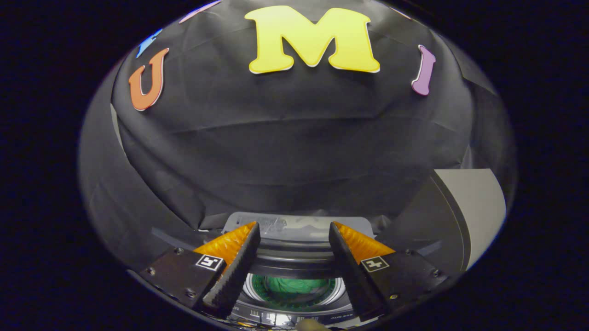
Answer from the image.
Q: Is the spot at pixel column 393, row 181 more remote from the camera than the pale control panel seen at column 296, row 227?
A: yes
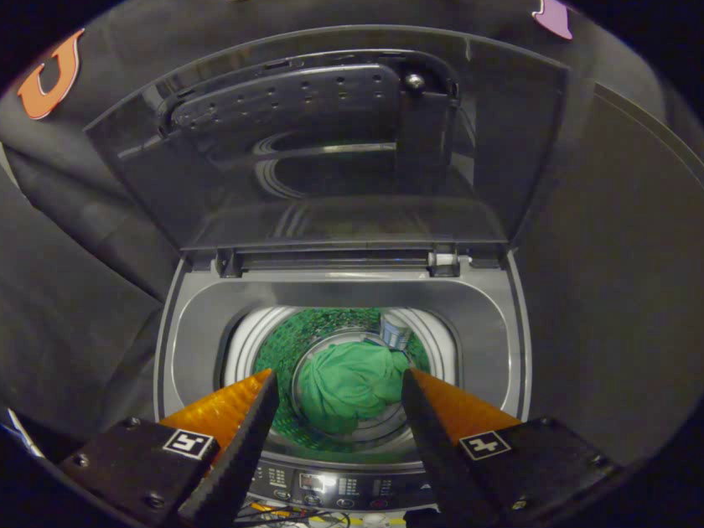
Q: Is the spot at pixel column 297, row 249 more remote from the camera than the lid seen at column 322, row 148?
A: yes
